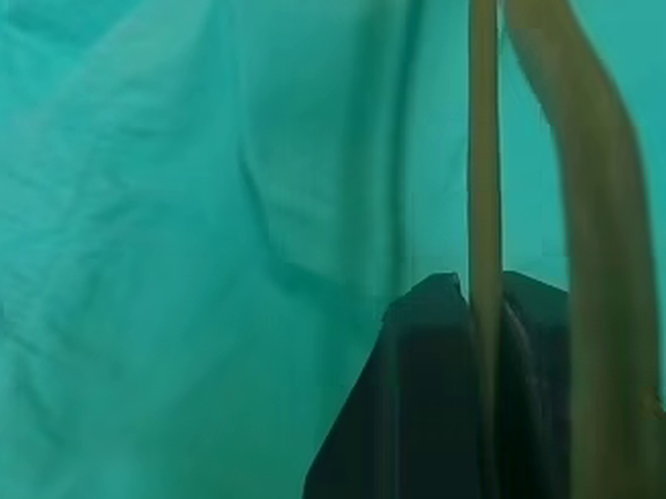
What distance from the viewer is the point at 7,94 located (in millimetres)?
213

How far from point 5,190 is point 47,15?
0.055 m

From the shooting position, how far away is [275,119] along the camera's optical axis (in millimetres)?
190

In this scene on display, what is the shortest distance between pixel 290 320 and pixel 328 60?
2.57 inches

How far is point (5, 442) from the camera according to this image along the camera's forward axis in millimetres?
168

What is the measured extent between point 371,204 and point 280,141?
0.026 metres

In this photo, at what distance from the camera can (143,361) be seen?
0.563 feet

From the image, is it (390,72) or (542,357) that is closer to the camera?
(542,357)

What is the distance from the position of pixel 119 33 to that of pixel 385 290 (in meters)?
0.096

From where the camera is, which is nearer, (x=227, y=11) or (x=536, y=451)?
(x=536, y=451)

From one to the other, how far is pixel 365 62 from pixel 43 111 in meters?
0.079

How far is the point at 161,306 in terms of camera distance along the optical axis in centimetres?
17.6

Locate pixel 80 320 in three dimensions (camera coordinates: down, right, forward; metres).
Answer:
(0.015, -0.053, 0.177)

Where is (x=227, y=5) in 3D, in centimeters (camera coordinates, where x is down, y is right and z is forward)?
(-6.1, -2.6, 20.2)

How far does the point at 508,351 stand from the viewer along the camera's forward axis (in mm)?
74

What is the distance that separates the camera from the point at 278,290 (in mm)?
176

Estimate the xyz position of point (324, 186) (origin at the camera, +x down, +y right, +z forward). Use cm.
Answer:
(-1.4, -0.1, 18.5)

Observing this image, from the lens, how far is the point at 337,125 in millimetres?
191

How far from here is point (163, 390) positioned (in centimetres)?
16.9

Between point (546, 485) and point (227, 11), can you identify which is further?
point (227, 11)
